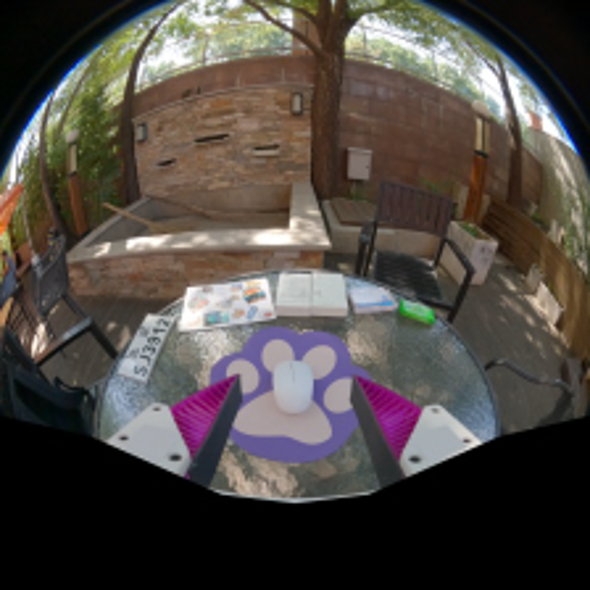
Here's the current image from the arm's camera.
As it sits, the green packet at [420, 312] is 2.0 cm tall.
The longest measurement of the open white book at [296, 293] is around 15.0 cm.
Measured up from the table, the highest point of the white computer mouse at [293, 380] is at 4.6 cm.
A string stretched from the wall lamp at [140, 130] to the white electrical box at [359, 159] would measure 321.6 cm.
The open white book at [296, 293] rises 2.9 cm from the table.
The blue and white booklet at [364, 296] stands 1.9 cm high.
